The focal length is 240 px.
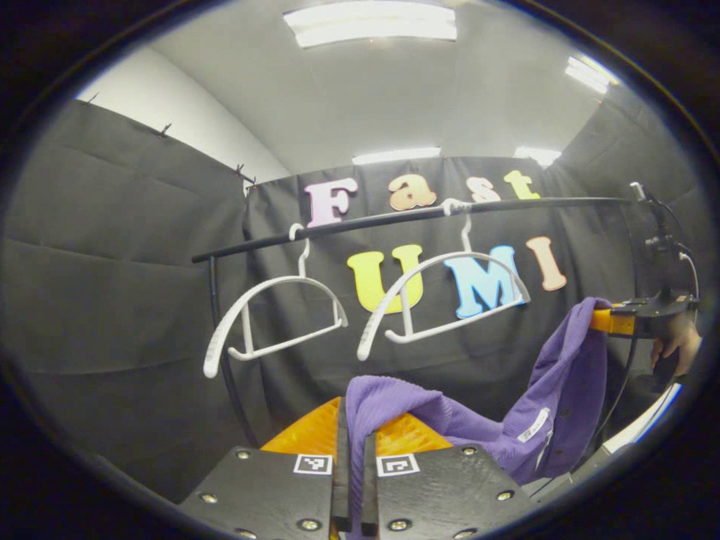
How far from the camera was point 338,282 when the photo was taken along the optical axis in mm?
1011

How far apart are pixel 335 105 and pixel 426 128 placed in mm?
986

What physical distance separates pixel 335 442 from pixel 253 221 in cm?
125.0

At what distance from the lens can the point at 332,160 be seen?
2720 millimetres

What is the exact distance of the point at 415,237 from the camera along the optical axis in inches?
40.89

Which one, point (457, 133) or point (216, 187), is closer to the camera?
point (216, 187)

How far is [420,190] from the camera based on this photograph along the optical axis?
43.98 inches

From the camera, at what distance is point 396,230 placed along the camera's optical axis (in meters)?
1.062

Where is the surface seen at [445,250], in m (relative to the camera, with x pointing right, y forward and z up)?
(0.374, 0.995, 0.098)

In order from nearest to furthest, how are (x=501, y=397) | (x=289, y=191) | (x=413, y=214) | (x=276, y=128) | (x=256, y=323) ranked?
(x=413, y=214) < (x=501, y=397) < (x=256, y=323) < (x=289, y=191) < (x=276, y=128)

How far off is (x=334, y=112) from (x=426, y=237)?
1.888 meters

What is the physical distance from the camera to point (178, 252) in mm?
748

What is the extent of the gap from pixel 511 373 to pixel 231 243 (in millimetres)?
1424

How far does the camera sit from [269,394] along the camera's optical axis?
0.907 meters

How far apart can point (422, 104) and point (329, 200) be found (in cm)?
168.0

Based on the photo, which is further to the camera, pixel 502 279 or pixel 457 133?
pixel 457 133

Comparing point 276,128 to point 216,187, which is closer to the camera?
point 216,187

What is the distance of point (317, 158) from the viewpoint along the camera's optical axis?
8.654 ft

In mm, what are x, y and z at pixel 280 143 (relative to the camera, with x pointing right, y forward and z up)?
(-871, 2225, 1605)

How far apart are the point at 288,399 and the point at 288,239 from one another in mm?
900

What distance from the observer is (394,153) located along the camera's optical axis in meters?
2.531

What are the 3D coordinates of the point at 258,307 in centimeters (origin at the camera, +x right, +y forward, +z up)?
(-46.7, 102.2, -19.4)

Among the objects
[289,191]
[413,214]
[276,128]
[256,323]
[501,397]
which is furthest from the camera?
[276,128]
